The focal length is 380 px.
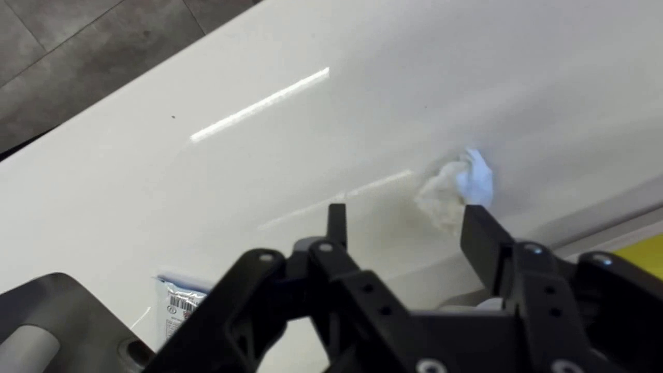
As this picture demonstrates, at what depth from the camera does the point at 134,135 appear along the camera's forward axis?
0.777ft

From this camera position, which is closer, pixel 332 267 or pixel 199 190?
pixel 332 267

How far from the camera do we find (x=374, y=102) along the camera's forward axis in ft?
0.69

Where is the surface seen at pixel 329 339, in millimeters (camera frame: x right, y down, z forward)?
(-1, 42, 106)

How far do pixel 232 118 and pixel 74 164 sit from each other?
0.392 feet

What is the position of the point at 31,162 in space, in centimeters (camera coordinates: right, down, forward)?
(-20.3, -1.7, 25.6)

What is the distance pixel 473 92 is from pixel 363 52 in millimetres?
62

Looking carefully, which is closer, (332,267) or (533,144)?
(332,267)

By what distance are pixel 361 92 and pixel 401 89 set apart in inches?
0.85

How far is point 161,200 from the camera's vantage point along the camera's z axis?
26.1cm

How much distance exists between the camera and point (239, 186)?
9.74 inches

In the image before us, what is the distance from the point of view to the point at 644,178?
0.21m

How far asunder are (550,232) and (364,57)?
159 mm

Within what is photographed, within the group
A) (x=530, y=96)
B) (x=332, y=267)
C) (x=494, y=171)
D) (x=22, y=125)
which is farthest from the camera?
(x=22, y=125)

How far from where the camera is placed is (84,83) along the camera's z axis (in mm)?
1063

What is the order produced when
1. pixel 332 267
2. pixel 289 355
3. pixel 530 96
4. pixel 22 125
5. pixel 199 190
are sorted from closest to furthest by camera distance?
pixel 332 267 < pixel 530 96 < pixel 199 190 < pixel 289 355 < pixel 22 125

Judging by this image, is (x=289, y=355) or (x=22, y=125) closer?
(x=289, y=355)

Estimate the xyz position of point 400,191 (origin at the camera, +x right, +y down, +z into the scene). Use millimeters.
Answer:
(41, 2, 236)

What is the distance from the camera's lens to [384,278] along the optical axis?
0.27 m

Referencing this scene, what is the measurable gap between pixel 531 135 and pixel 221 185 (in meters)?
0.19

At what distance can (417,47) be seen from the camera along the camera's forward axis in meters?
0.19

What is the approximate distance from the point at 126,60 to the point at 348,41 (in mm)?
1034

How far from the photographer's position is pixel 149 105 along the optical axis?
225mm
